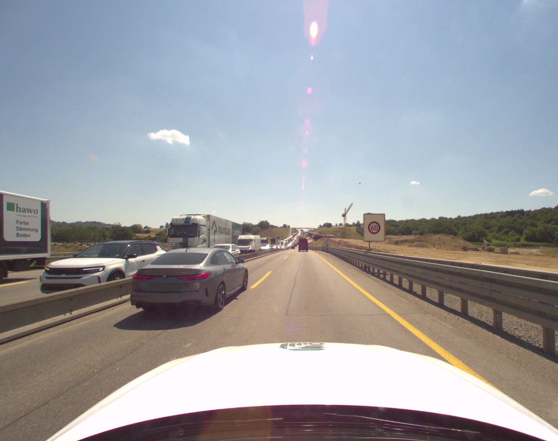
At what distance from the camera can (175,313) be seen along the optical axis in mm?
4561

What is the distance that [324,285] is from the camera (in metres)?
9.60

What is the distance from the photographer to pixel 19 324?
4.70m

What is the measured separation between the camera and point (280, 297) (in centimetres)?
760

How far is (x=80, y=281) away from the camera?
295 inches

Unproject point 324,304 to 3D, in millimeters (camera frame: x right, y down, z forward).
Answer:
(1129, 2037, 6484)

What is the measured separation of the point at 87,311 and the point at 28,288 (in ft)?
20.3

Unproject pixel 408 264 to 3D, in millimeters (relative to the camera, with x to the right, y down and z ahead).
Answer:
(4176, 1400, 8389)

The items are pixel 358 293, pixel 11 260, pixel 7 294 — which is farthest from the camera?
pixel 11 260

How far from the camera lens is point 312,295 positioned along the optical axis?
7575 mm

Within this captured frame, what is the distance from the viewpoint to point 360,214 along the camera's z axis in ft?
50.6

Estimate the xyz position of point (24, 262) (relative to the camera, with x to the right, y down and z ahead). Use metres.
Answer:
(-10.74, 1.81, 12.28)

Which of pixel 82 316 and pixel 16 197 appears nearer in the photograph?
pixel 82 316

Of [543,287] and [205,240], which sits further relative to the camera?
[205,240]

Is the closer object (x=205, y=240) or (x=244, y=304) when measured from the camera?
(x=244, y=304)

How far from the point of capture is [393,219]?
50.3ft

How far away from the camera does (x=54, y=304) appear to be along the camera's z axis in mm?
5332

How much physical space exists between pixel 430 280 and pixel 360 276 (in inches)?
216

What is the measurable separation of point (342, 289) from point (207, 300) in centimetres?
483

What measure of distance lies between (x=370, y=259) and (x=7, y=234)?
1536 cm

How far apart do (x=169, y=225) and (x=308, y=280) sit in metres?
15.0

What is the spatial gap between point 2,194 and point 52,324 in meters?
9.52

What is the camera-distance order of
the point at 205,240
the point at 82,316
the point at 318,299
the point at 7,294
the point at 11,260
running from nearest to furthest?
1. the point at 82,316
2. the point at 318,299
3. the point at 7,294
4. the point at 11,260
5. the point at 205,240
